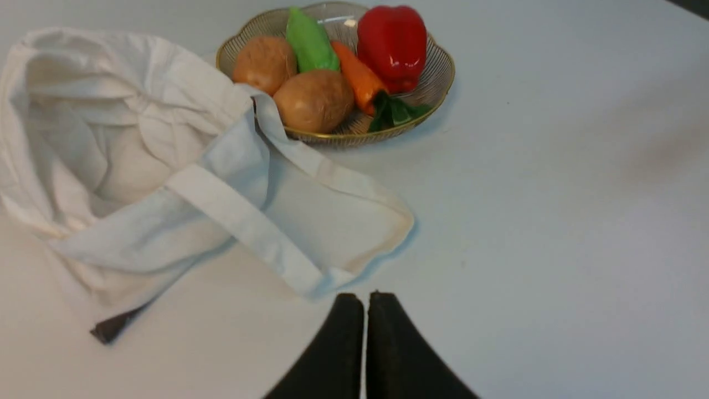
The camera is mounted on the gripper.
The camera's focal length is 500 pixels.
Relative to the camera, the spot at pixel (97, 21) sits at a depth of six hundred thirteen millimetres.
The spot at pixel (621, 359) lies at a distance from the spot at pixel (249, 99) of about three hundred forty-seven millimetres.
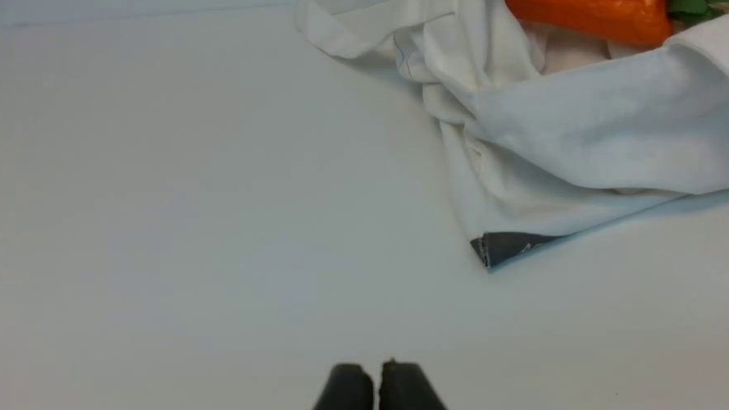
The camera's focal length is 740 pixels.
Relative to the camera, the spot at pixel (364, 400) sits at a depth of ninety-nine millimetres.
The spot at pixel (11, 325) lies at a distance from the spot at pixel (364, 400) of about two hundred sixty-eight millimetres.
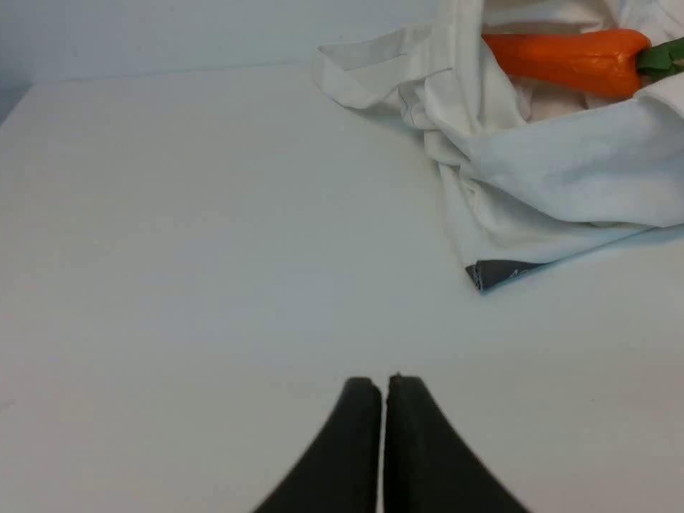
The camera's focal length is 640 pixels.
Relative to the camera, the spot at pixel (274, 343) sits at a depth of three hundred twelve millimetres.
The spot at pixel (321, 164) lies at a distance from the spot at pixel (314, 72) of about one hundred nineteen millimetres.
